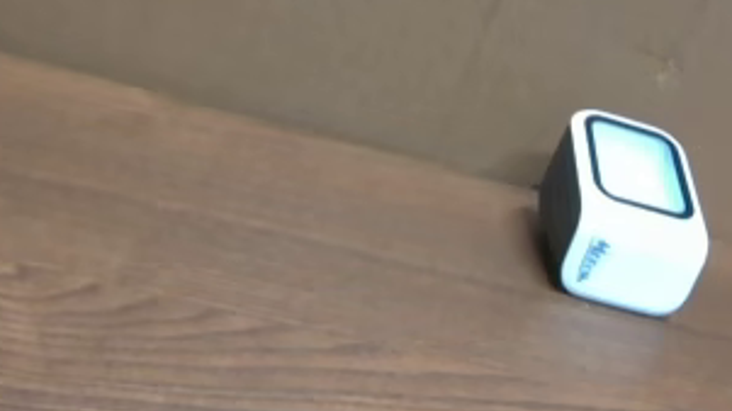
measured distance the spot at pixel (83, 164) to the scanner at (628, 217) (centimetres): 34
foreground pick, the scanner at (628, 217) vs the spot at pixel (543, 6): scanner at (628, 217)
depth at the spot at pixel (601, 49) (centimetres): 62
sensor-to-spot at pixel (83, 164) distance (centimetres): 48
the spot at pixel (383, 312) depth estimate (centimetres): 44
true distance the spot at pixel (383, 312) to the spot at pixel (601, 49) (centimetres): 31
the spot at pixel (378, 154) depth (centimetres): 63
